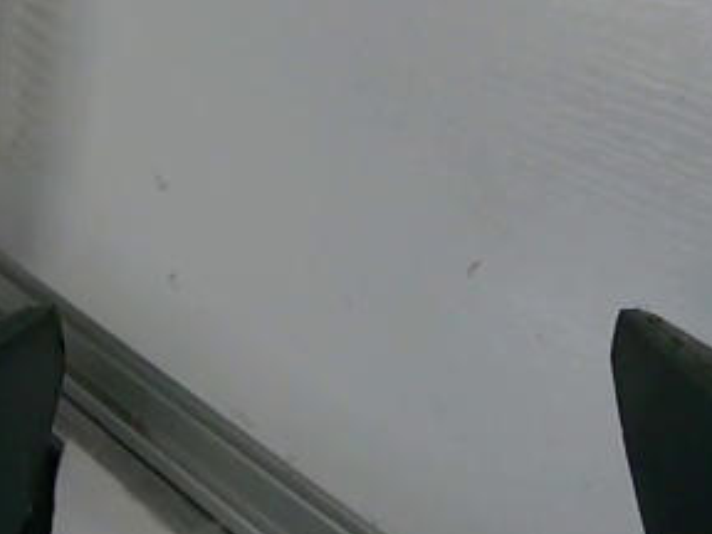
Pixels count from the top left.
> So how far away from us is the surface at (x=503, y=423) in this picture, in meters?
0.302 meters
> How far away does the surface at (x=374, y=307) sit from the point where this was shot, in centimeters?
33.3 centimeters
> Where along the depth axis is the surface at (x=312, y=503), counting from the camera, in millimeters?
374 millimeters
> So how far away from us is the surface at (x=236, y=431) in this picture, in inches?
15.7 inches
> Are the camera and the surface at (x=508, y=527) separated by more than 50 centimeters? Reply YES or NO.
NO
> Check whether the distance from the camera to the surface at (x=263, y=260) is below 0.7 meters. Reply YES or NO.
YES
